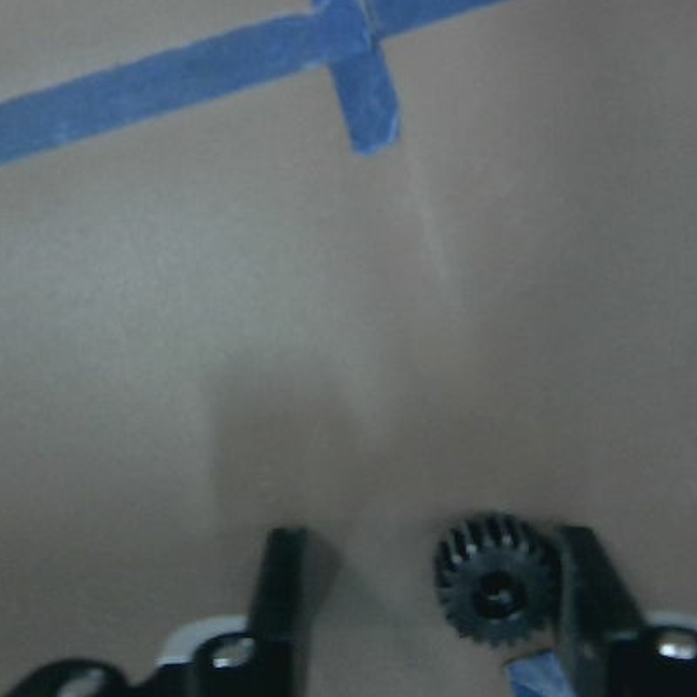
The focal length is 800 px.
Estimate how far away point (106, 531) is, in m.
0.151
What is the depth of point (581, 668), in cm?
13.6
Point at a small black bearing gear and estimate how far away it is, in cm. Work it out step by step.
Location: (495, 566)
Endpoints: (496, 514), (496, 644)
Size in pixels = 644 - 514 = 130 px
True size: about 2.3 cm
Depth = focal length * true size / size in pixels = 800 * 2.3 / 130 = 14.2 cm
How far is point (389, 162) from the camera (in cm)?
14.2
